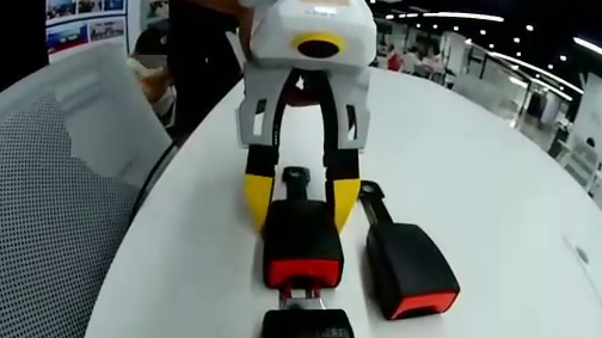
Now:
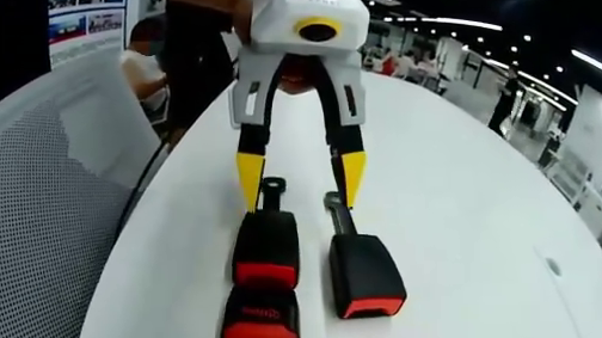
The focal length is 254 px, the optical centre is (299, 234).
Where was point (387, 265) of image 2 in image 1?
[435, 257]
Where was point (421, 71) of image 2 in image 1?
[426, 66]
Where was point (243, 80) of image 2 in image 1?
moved
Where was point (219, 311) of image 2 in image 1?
[245, 317]
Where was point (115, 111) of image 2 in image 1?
[120, 104]
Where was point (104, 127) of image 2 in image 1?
[108, 120]
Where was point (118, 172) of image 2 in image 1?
[125, 168]
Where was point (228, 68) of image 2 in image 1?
[235, 68]
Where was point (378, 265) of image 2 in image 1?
[425, 258]
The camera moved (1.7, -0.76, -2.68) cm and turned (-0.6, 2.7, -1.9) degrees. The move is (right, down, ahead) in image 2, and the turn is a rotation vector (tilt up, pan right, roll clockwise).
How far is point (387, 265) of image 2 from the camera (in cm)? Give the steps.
Match in image 1: (435, 257)
Lens distortion: too large to triangulate
Depth by eye ~ 18.6 cm
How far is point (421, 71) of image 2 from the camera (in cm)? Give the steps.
Match in image 1: (426, 66)
Lens distortion: too large to triangulate
Depth by eye ~ 394.0 cm
